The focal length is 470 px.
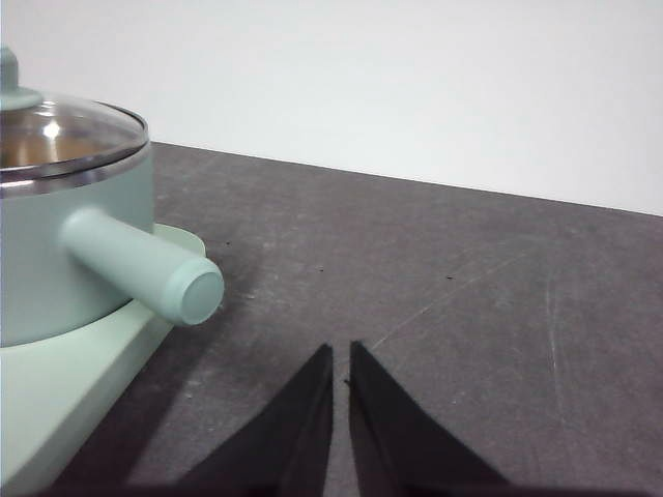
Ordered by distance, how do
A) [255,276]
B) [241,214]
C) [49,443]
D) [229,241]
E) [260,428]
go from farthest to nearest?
[241,214] → [229,241] → [255,276] → [49,443] → [260,428]

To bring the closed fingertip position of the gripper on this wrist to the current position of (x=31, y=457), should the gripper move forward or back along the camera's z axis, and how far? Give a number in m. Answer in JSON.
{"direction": "forward", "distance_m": 0.063}

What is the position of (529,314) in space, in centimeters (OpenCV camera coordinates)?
(17.3, 6.1, 42.6)

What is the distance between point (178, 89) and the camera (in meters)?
0.72

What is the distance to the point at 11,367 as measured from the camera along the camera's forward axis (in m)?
0.23

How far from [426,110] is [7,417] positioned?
0.62 metres

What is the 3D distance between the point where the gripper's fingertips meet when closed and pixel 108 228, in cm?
15.8

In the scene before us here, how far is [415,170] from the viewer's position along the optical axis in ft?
2.40

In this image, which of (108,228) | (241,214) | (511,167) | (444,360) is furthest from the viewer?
(511,167)

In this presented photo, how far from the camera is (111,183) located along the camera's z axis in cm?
24.2

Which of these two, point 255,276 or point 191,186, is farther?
point 191,186

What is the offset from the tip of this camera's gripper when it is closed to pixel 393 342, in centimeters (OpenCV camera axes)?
(4.1, 4.6, 24.5)

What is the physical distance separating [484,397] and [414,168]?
46.4 cm

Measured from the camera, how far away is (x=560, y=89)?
65.3 centimetres

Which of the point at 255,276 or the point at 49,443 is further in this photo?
the point at 255,276

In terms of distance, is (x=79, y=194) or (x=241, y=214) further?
(x=241, y=214)

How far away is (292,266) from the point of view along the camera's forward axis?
45.4 cm

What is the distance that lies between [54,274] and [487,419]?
0.27 metres

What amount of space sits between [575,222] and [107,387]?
0.62 m

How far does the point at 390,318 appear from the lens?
39.5cm

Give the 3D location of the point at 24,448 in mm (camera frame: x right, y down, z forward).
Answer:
(-127, 82, 188)

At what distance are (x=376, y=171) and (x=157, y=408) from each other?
1.749 feet

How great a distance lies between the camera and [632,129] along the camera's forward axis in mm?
663

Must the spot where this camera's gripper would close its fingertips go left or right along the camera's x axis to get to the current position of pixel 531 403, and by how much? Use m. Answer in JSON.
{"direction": "right", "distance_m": 0.132}

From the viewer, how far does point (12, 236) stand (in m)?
0.21

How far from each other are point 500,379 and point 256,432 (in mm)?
301

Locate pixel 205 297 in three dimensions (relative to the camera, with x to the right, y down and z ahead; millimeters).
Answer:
(-59, 22, 205)
